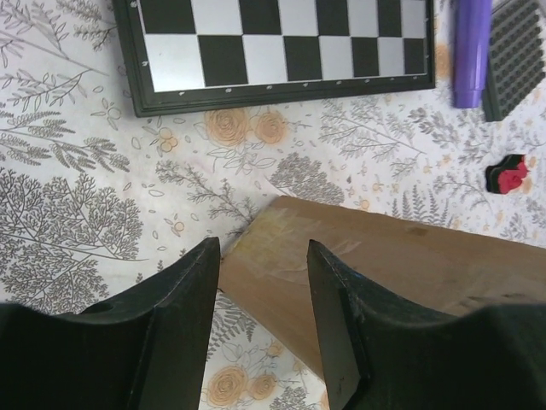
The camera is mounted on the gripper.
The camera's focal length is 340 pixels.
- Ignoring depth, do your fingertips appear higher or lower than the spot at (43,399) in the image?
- The fingertips are higher in the image.
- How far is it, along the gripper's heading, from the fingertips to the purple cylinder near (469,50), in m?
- Roughly 0.304 metres ahead of the tips.
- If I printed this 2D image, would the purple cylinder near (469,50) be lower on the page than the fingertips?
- No.
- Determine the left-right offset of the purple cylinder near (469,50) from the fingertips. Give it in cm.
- Just about 23.4 centimetres to the right.
